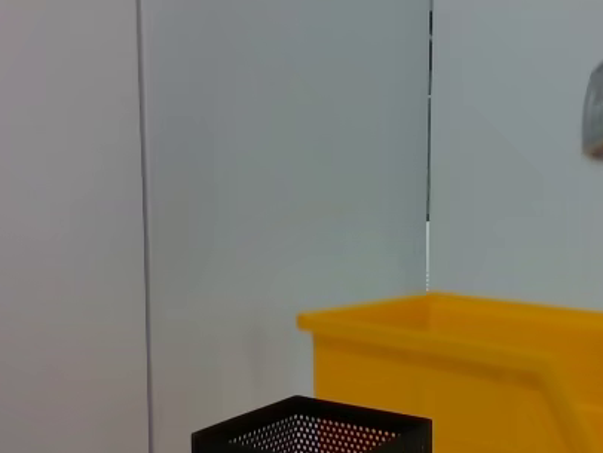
### How much extra depth does the spot at (481, 131) have over the spot at (554, 352)?
A) 56.5 centimetres
B) 30.7 centimetres
B) 30.7 centimetres

### How much extra depth does the spot at (590, 296) have over the spot at (100, 48)?
A) 88.1 centimetres
B) 50.8 centimetres
C) 29.3 centimetres
C) 29.3 centimetres

### How much extra depth does the spot at (406, 159) have over the spot at (198, 427)?
A) 41.3 centimetres
B) 24.0 centimetres
B) 24.0 centimetres

### Tell me the distance from the viewpoint to the spot at (2, 184).
A) 178.2 centimetres
B) 50.5 centimetres
C) 94.9 centimetres
D) 26.9 centimetres
B) 50.5 centimetres

### Checking: how far is the spot at (481, 131) from the spot at (100, 48)?
A) 98.1 centimetres
B) 45.0 centimetres
B) 45.0 centimetres

### dist the spot at (198, 427) to the spot at (554, 352)?
A) 25.4 centimetres
B) 54.7 centimetres
A) 25.4 centimetres

